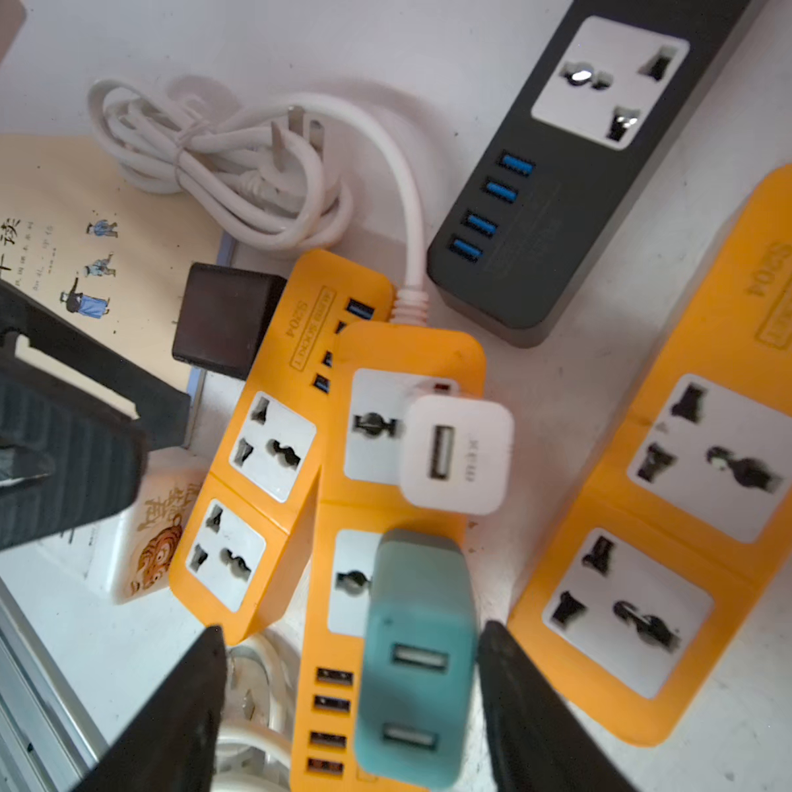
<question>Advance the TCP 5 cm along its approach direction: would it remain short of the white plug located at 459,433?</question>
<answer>No.</answer>
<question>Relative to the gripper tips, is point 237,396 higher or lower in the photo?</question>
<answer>In the photo, point 237,396 appears higher than the gripper tips.</answer>
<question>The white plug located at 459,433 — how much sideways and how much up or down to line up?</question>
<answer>Correction is 2.5 cm right and 3.2 cm up.</answer>
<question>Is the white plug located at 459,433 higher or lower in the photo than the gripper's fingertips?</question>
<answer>The white plug located at 459,433 is higher in the photo.</answer>
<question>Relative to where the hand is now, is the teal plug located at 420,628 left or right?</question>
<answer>My answer: right.</answer>
